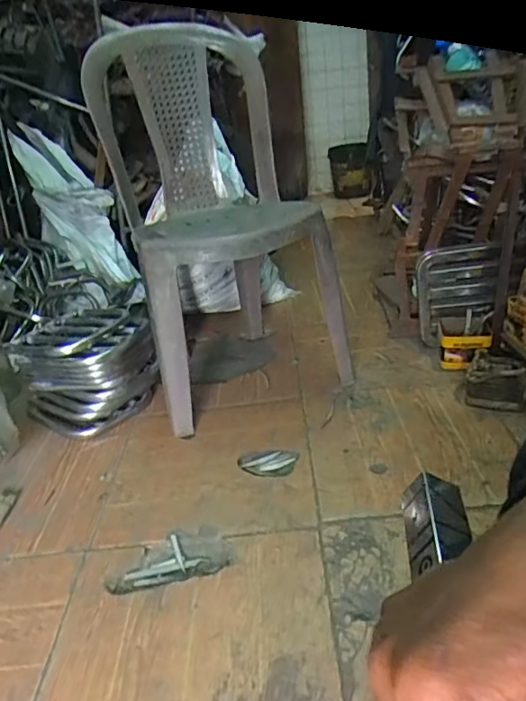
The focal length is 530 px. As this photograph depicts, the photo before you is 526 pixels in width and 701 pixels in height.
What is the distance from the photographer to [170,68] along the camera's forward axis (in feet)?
4.32

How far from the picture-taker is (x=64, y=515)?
1.01m

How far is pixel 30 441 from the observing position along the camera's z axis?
1.26m

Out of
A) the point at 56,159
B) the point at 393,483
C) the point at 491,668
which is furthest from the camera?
the point at 56,159

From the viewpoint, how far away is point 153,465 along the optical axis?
110.1 centimetres

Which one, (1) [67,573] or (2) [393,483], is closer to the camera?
(1) [67,573]

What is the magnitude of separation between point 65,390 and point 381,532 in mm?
783

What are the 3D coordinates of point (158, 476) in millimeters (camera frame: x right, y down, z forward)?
(-212, 253, 1066)

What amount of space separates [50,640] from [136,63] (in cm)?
119.1

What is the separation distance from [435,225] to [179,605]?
3.542ft

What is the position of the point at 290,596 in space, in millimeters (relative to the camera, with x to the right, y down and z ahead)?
(41, 369, 795)

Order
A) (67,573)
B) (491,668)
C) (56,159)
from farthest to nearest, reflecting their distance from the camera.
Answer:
1. (56,159)
2. (67,573)
3. (491,668)

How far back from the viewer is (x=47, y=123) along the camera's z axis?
2.09 meters

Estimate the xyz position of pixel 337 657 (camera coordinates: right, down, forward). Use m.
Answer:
(0.099, 0.410, 0.707)

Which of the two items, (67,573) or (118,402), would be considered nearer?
(67,573)

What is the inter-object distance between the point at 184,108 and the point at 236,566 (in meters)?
1.05

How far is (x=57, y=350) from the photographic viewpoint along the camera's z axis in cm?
117.8

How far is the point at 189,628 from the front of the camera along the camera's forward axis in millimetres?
767

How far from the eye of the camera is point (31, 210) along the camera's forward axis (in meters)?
2.01

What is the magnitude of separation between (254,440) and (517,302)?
65.8 centimetres

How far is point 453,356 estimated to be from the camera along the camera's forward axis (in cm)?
132.8

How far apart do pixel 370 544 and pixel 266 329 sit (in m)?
0.88

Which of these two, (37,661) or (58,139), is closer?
(37,661)
